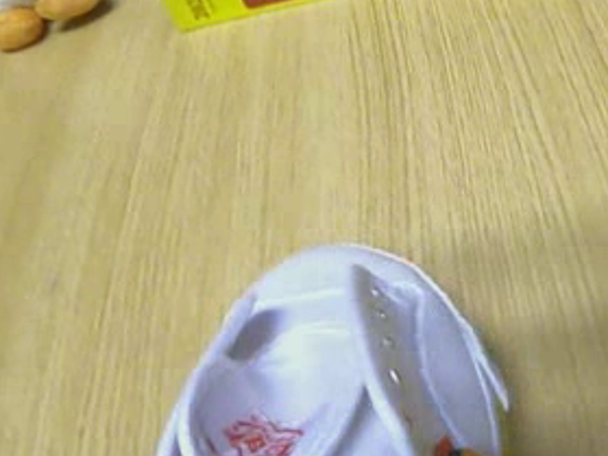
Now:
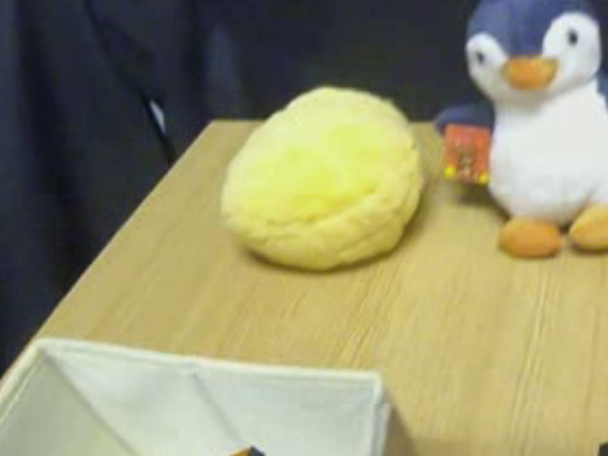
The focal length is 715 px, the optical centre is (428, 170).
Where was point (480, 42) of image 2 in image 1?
out of view
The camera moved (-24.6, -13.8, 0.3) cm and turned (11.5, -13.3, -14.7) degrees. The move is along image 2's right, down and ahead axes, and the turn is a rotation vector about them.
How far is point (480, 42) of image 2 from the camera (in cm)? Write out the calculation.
In image 1: out of view, so can't triangulate
Estimated depth ≈ 49.3 cm
